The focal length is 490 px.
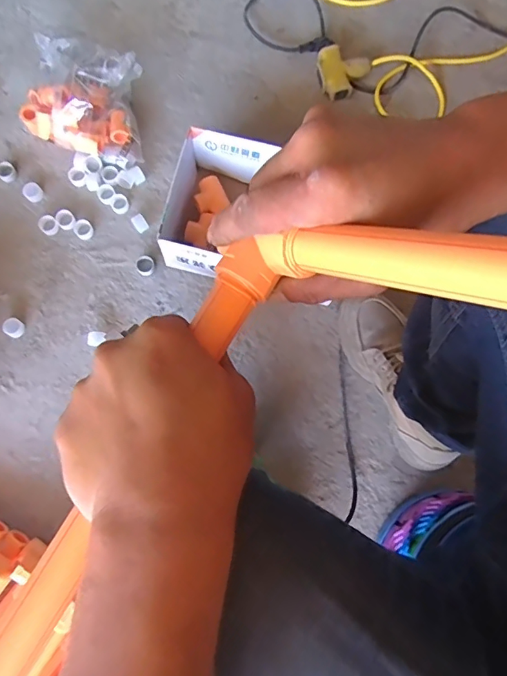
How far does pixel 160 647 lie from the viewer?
0.17 m

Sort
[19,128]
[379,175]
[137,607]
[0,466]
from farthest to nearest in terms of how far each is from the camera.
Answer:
[19,128] → [0,466] → [379,175] → [137,607]

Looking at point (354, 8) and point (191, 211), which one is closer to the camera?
point (191, 211)

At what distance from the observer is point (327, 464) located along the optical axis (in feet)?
2.43

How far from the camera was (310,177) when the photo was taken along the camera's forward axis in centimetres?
22.0

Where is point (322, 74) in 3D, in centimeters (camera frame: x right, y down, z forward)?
(11.9, -45.5, 83.8)

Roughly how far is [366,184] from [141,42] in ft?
2.73

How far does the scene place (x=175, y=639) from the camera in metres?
0.17

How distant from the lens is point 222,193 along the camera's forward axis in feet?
2.59

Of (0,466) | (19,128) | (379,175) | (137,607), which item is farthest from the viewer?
(19,128)

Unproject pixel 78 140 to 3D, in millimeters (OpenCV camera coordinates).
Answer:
(-279, -314, 773)

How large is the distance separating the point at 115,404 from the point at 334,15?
0.95m

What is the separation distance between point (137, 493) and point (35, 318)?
2.117 feet

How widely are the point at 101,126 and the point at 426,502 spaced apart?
76.1cm

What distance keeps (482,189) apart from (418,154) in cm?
3.6

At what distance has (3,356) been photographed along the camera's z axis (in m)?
0.75

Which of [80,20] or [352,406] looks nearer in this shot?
[352,406]

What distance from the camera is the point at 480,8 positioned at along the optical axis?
0.91 metres

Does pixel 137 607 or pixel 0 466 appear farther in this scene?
pixel 0 466

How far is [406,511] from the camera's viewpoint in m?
0.69

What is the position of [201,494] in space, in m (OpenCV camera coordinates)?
(-0.022, 0.067, 0.207)

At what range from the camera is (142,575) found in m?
0.19

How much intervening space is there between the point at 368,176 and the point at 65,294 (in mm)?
665
